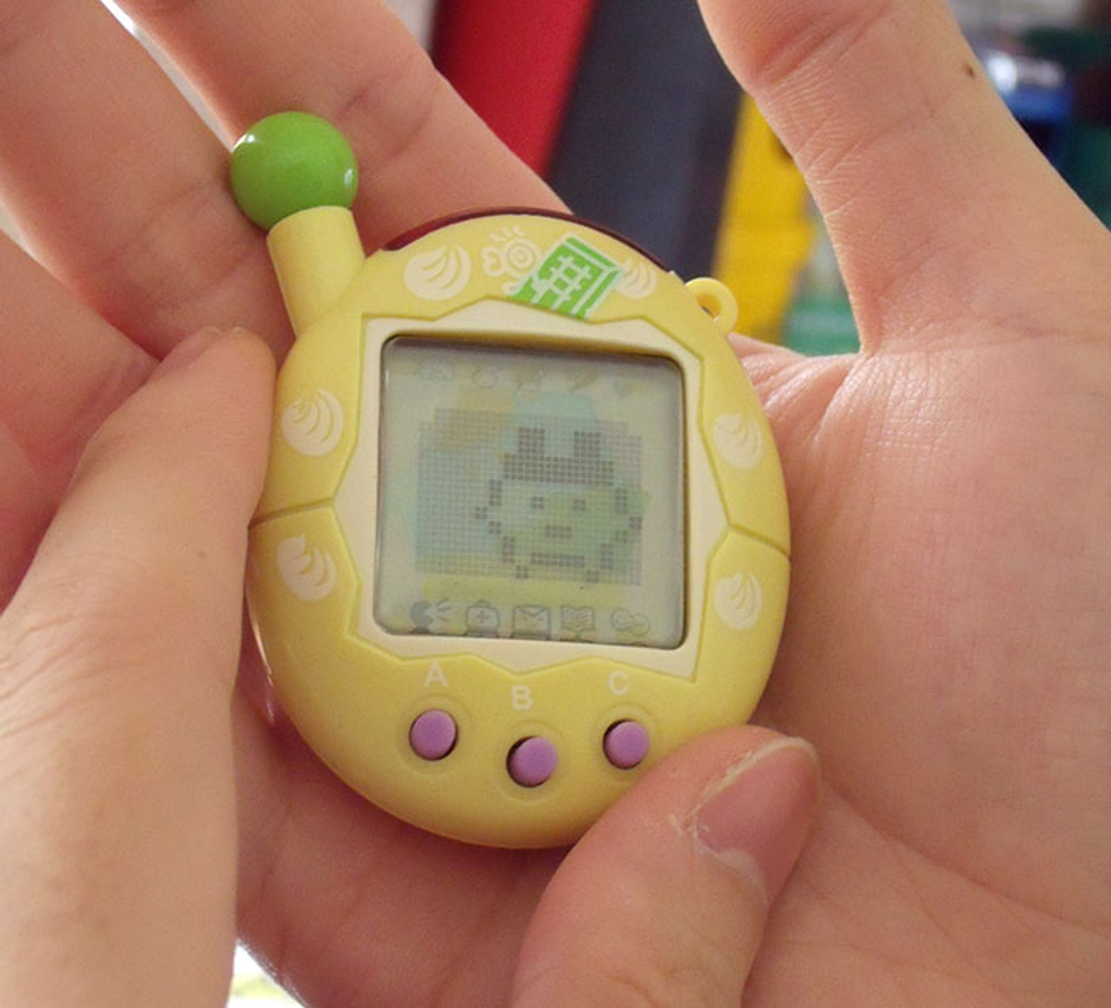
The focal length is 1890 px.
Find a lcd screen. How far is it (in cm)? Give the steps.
Location: (530, 496)
Edge pixels: (381, 416), (683, 575)
Size in pixels = sqrt((683 - 381)**2 + (575 - 416)**2) = 341 px
Actual size ~ 2.8 cm
Distance = focal length * actual size / size in pixels = 1890 * 2.8 / 341 = 15.5 cm
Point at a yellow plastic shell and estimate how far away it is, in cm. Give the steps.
Location: (500, 675)
Edge pixels: (443, 227), (557, 842)
Size in pixels = sqrt((557 - 443)**2 + (842 - 227)**2) = 625 px
Actual size ~ 5.0 cm
Distance = focal length * actual size / size in pixels = 1890 * 5.0 / 625 = 15.1 cm
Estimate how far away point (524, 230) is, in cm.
15.9
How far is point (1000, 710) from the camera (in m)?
0.150
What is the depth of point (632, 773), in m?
0.148
